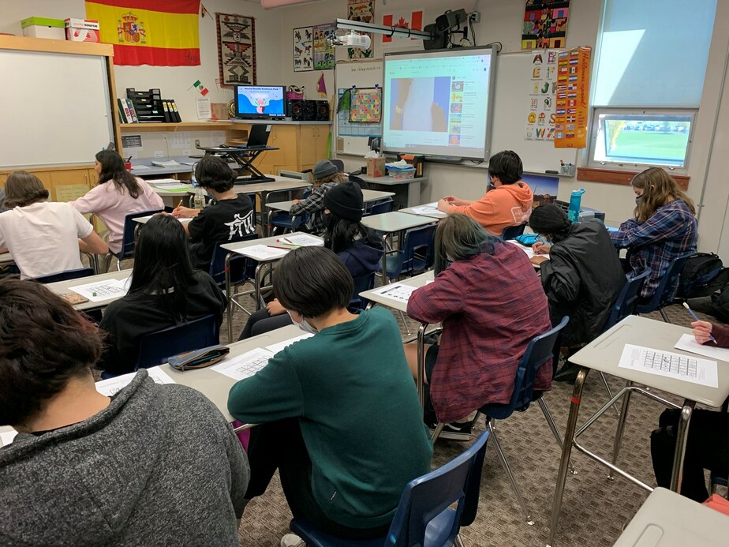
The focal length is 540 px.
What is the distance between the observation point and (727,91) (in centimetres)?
456

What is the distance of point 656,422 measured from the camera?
2.88 meters

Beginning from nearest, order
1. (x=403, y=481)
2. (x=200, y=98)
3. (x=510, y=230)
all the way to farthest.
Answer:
(x=403, y=481), (x=510, y=230), (x=200, y=98)

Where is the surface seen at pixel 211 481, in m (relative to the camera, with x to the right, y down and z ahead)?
(-0.26, 0.35, 0.92)

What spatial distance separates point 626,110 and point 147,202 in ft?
14.9

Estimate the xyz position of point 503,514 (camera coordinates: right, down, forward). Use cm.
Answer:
(56, 97, 217)

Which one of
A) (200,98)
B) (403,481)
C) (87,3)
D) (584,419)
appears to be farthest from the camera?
(200,98)

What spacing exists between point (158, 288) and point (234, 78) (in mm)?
6716

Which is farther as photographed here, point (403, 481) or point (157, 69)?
point (157, 69)

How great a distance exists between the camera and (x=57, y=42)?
5812 mm

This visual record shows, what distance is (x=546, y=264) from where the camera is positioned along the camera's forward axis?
9.11 ft

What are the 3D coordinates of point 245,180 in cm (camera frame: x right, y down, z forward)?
(-129, -101, 585)

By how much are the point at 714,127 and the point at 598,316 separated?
3.04m

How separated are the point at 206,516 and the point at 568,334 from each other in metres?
2.41

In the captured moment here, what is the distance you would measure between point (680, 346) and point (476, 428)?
1.10m

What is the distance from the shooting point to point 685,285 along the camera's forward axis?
180 inches

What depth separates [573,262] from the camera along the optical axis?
266 centimetres

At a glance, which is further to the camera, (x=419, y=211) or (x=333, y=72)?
(x=333, y=72)

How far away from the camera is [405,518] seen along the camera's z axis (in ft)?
3.72

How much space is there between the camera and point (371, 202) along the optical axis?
5.25m

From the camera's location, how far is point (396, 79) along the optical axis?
6.96 m

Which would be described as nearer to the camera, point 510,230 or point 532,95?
point 510,230

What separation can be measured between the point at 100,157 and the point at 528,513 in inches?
146
